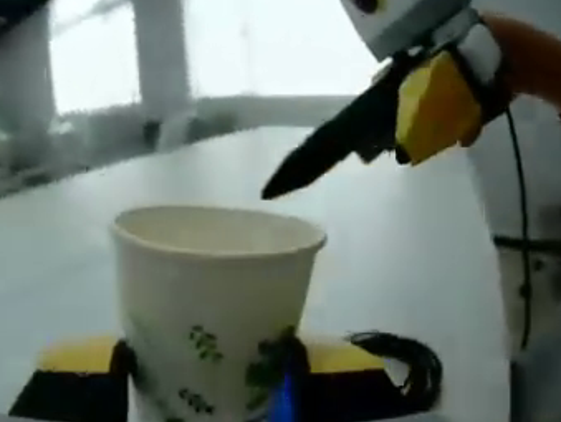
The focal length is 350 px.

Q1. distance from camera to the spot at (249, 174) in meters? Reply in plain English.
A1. In camera coordinates, the spot at (249, 174) has a depth of 0.97 metres.

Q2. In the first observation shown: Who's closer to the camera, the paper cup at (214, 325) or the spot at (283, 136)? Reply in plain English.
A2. The paper cup at (214, 325) and the spot at (283, 136) differ in depth, and the closer of them is the paper cup at (214, 325).

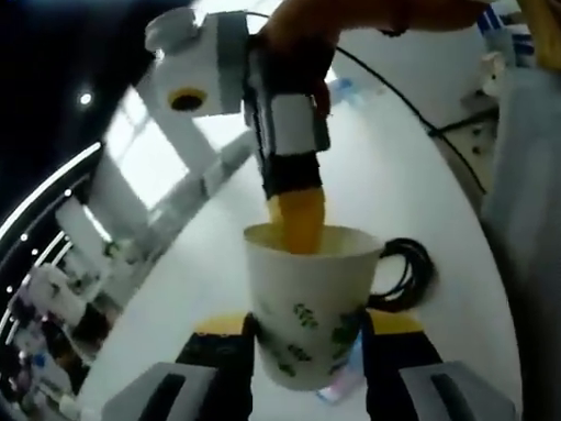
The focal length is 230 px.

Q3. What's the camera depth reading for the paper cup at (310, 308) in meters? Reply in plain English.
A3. Measured from the camera, the paper cup at (310, 308) is 0.08 metres away.

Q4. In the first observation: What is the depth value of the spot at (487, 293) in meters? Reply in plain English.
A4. The depth of the spot at (487, 293) is 0.38 metres.

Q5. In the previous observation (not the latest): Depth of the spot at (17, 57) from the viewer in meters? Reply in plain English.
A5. Relative to the camera, the spot at (17, 57) sits at a depth of 3.71 metres.

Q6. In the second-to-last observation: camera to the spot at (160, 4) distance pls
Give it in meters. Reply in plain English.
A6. The z-distance from the camera to the spot at (160, 4) is 2.59 metres.

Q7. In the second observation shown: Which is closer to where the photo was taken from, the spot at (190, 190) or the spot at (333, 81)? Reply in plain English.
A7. Comparing the spot at (190, 190) with the spot at (333, 81), the nearer to the camera is the spot at (333, 81).

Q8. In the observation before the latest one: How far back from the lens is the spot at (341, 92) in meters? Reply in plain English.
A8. The camera is separated from the spot at (341, 92) by 2.28 metres.

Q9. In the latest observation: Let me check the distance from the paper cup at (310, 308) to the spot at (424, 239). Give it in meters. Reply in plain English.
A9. As the crow flies, the paper cup at (310, 308) to the spot at (424, 239) is 0.25 metres.

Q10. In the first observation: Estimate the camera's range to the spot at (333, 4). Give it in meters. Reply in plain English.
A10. The distance between the lens and the spot at (333, 4) is 2.08 metres.

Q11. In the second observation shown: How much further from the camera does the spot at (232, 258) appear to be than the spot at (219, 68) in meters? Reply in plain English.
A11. Taking the spot at (219, 68) as the reference, the spot at (232, 258) is farther away by 0.43 metres.

